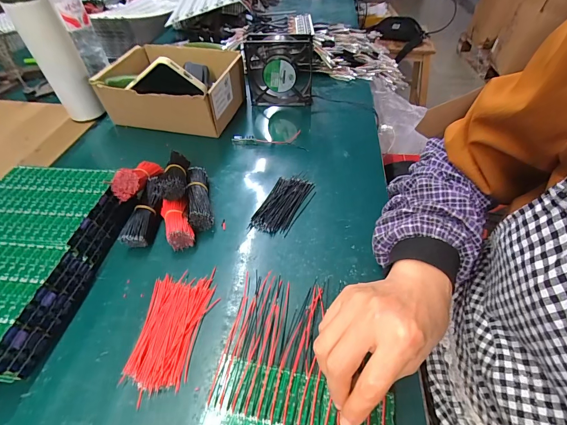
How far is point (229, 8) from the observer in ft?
2.823

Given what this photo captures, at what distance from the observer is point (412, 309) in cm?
22.4

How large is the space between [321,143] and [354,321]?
1.169 feet

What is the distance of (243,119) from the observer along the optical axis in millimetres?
634

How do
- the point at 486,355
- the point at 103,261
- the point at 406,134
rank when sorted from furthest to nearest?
1. the point at 406,134
2. the point at 103,261
3. the point at 486,355

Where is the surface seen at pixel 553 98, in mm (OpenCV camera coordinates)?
(190, -80, 212)

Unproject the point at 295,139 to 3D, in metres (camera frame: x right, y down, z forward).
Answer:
(0.022, -0.125, 0.530)

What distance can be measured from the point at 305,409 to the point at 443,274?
16.3cm

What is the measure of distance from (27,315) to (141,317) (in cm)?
9.6

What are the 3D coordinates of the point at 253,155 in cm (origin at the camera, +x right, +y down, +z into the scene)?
(-4.9, -9.4, 51.5)

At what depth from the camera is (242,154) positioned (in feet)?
1.713

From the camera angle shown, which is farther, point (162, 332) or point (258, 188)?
point (258, 188)

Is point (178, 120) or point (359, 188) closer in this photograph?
point (359, 188)

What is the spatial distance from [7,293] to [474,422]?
454mm

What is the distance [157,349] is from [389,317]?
21.7cm

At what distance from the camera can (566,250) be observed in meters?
0.190

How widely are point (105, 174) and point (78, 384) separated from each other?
0.248 m

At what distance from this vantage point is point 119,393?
280 mm

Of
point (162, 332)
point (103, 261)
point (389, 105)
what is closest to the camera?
point (162, 332)

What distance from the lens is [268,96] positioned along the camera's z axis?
2.028 ft

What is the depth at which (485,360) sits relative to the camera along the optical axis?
26.9 cm

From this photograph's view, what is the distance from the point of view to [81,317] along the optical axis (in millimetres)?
335
